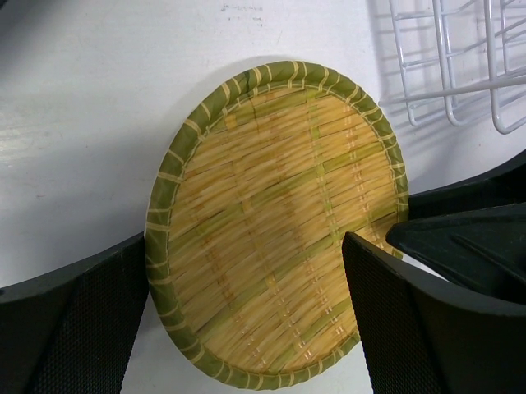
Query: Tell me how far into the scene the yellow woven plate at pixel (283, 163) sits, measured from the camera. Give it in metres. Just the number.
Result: 0.168
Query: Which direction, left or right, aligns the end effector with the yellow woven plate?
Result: right
